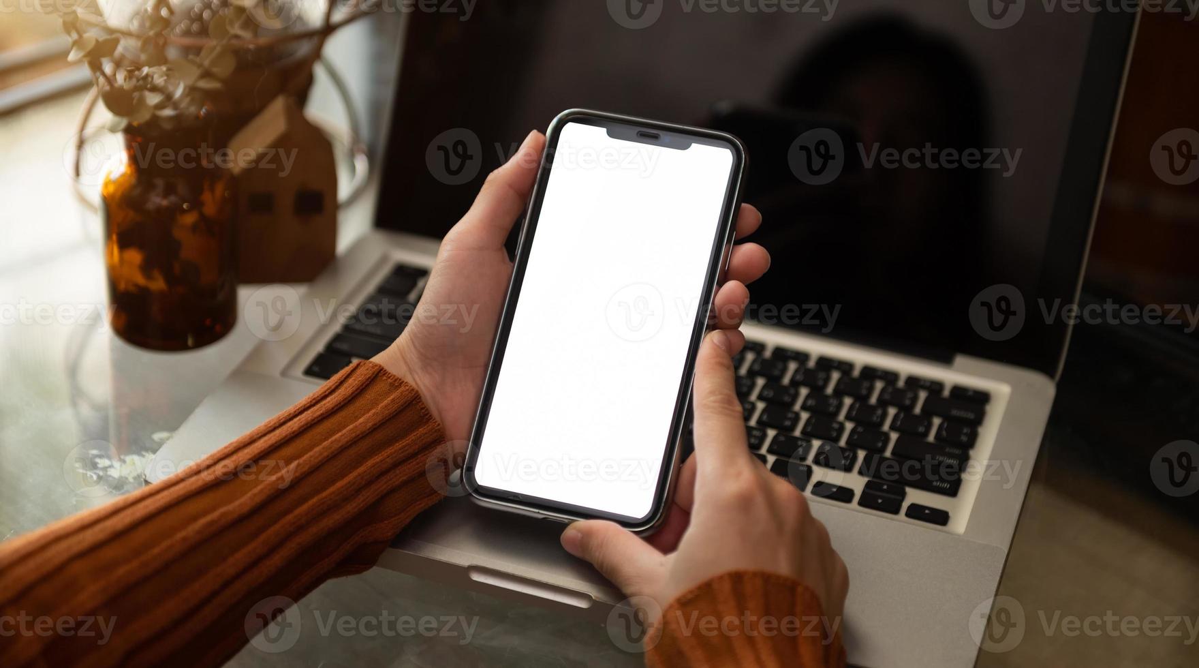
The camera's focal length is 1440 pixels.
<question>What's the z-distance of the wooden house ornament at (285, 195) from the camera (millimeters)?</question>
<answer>I'd say 651 millimeters.</answer>
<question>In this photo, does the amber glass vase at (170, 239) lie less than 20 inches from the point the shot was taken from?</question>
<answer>no</answer>
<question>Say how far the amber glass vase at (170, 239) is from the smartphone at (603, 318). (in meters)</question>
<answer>That's roughly 0.194 meters.</answer>
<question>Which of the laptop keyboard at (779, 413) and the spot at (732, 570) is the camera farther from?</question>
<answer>the laptop keyboard at (779, 413)</answer>
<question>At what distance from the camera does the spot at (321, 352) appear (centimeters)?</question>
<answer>Maybe 61.7 centimeters.</answer>
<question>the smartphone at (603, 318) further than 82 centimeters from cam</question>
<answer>no</answer>
